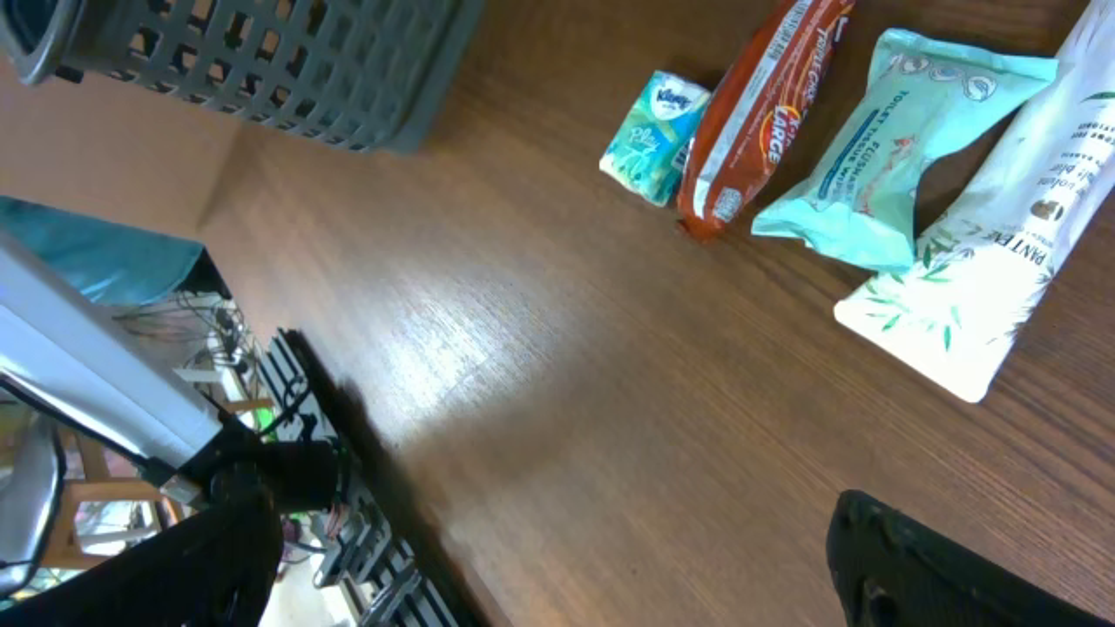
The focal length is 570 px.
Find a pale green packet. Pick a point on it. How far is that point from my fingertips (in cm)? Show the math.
Where the fingertips would meet: at (551, 519), depth ≈ 9.5 cm
Pale green packet: at (946, 87), depth ≈ 26.0 cm
Forward = object depth - fingertip depth = 26.0 - 9.5 = 16.5 cm
Right of the fingertips ≈ 18.3 cm
Down from the fingertips ≈ -13.9 cm
Straight-line distance = sqrt(forward^2 + right^2 + down^2) = sqrt(16.5^2 + 18.3^2 + (-13.9)^2) = 28.3 cm
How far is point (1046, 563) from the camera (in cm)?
24.7
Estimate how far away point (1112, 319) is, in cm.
24.7
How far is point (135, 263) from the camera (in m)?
1.153
